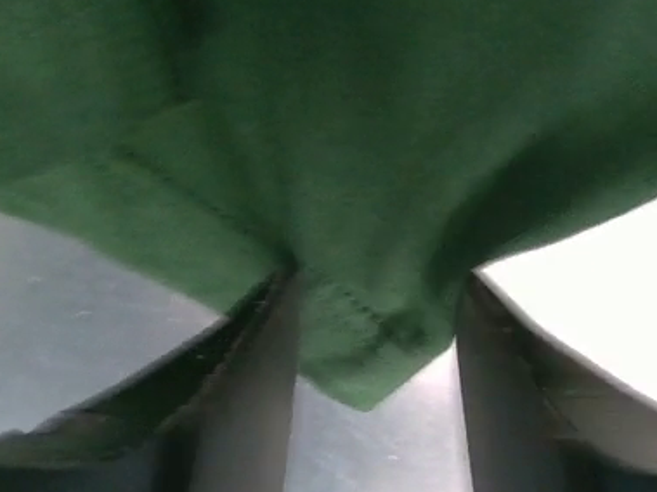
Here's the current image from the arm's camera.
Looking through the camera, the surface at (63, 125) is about 0.125 meters away.
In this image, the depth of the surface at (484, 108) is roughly 0.125 meters.
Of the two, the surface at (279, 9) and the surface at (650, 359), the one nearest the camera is the surface at (279, 9).
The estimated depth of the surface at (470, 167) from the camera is 0.132 meters.
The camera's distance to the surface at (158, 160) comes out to 0.141 meters.
